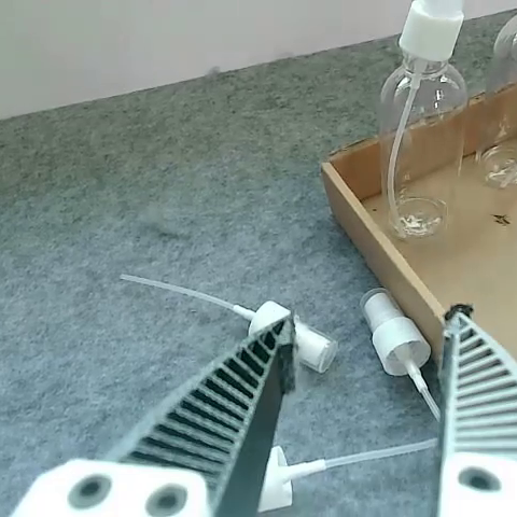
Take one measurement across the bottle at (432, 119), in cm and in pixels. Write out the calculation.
Real size ≈ 4.0 cm
Edges: (379, 119), (463, 119)
Size in pixels = 463 − 379 = 84 px
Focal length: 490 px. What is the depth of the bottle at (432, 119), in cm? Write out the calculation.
Distance = focal length × real size ÷ size in pixels = 490 × 4.0 ÷ 84 = 23.3 cm
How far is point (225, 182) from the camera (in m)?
0.339
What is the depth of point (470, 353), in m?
0.108
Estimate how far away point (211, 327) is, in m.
0.265
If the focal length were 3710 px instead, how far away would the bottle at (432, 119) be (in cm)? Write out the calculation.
Distance = focal length × real size ÷ size in pixels = 3710 × 4.0 ÷ 84 = 176.7 cm
